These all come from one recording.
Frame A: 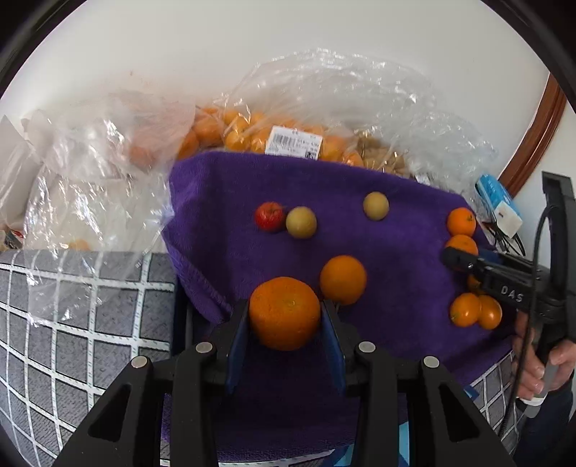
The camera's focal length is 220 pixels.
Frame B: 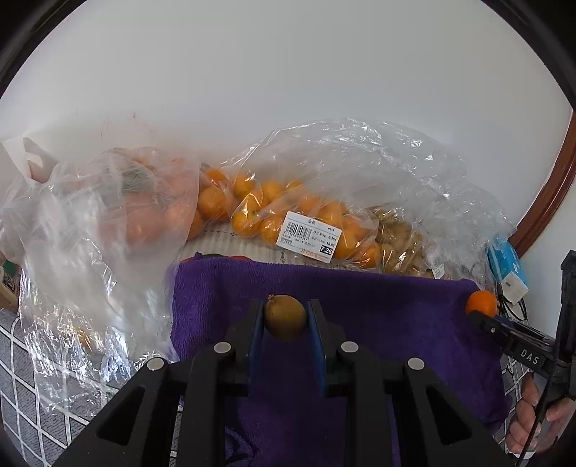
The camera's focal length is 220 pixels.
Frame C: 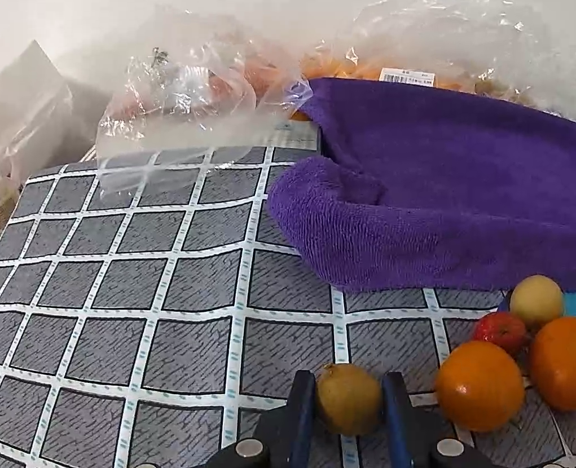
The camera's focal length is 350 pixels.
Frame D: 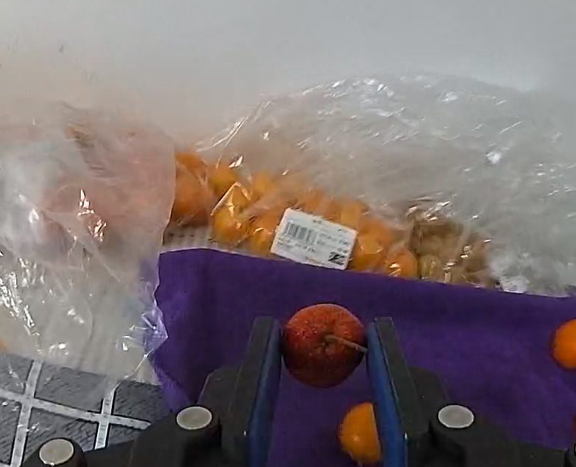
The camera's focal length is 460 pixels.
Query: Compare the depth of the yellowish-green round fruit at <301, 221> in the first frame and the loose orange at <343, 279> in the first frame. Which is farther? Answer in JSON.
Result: {"result": "yellowish-green round fruit"}
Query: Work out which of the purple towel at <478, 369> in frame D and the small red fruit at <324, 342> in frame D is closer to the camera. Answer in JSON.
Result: {"result": "small red fruit"}
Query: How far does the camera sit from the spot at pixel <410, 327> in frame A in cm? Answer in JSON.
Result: {"result_cm": 14.4}
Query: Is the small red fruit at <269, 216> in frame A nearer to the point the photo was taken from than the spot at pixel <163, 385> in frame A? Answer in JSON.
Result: {"result": false}
